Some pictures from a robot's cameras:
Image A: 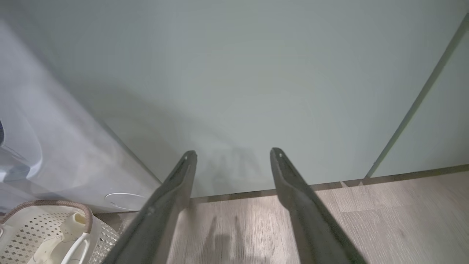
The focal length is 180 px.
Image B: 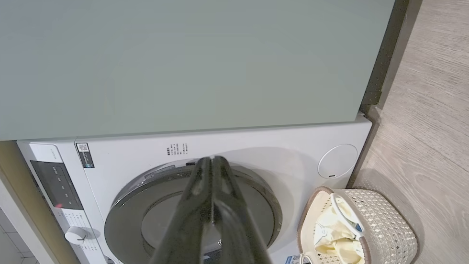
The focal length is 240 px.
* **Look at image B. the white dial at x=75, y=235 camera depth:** 57.9cm
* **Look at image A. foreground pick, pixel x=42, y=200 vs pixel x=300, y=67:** pixel x=300, y=67
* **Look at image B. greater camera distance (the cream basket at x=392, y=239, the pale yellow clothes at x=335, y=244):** the pale yellow clothes
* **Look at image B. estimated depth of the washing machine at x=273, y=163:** 59.1cm
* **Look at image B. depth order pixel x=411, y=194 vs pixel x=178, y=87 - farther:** pixel x=411, y=194
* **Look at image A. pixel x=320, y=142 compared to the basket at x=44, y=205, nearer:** pixel x=320, y=142
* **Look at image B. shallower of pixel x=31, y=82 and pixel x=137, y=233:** pixel x=31, y=82
